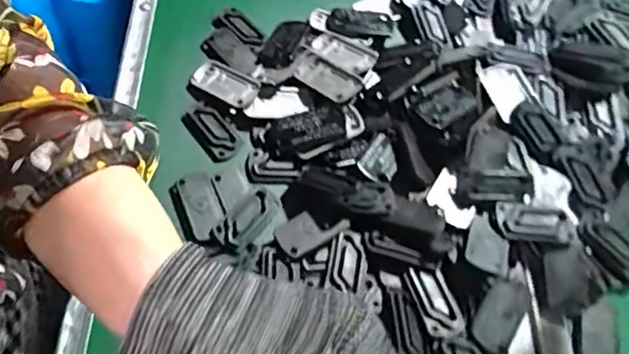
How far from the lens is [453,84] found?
0.437 metres

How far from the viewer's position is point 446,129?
0.411 meters

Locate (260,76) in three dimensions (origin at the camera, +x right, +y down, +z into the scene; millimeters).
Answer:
(-41, -75, 418)

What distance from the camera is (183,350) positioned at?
0.202 m

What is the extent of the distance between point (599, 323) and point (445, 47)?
0.217m

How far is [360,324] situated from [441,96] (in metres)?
0.239

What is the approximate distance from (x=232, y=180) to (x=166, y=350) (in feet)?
0.614

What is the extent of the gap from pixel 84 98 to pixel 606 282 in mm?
337

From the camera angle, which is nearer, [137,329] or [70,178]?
[137,329]

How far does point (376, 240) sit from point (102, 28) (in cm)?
36.3

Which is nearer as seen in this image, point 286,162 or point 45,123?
point 45,123

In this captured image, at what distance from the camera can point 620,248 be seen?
410mm

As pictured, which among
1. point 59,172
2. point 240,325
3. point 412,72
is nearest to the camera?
point 240,325

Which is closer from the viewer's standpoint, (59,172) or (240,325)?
(240,325)

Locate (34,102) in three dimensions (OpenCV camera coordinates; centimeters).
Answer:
(-13.6, -3.6, 25.3)

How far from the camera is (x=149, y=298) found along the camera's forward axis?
0.668 feet

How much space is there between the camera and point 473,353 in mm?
361

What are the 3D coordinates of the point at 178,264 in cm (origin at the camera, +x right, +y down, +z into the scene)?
(-5.2, 3.3, 21.3)

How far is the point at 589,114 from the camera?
46.5 cm

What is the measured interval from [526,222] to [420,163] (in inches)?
2.86

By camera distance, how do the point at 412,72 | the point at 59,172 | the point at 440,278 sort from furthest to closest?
the point at 412,72
the point at 440,278
the point at 59,172

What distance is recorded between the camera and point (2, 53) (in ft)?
0.766

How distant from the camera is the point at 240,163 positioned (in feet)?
1.289
